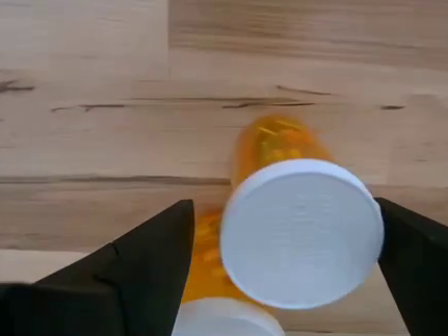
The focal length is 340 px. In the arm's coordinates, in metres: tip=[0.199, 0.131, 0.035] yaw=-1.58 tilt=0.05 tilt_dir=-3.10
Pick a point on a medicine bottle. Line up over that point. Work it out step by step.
Medicine bottle: at (294, 216)
Spot straight below the gripper: (286, 210)
Offset right in the image: about 0.000 m
Offset up in the image: about 0.011 m
Image right, in the arm's axes = (cos(yaw), sin(yaw)) = (cos(-1.58), sin(-1.58)) = (-0.009, -1.000)
Image up, in the arm's axes = (-sin(yaw), cos(yaw)) = (1.000, -0.009)
Move = offset right * image right + offset up * image up = 0.000 * (-0.009, -1.000) + 0.011 * (1.000, -0.009) = (0.011, 0.000) m
Goal = tip + move = (0.199, 0.131) + (0.011, 0.000) = (0.210, 0.131) m
Distance to move = sqrt(0.011^2 + 0.000^2) = 0.011 m
Lined up to begin with (within 0.02 m)? 0.011 < 0.02, so yes
